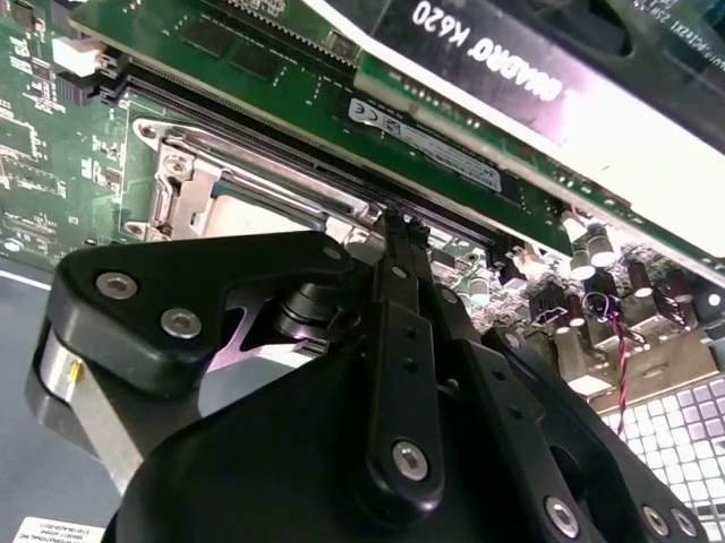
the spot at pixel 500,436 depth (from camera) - 7.5 cm.
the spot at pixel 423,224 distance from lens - 16.1 cm.
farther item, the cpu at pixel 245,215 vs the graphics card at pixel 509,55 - The cpu.
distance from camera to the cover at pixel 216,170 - 15.0 cm.
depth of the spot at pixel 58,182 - 17.2 cm.
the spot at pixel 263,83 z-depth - 10.5 cm.
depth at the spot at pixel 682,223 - 6.3 cm.
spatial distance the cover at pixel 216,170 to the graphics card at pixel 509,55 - 12.1 cm.
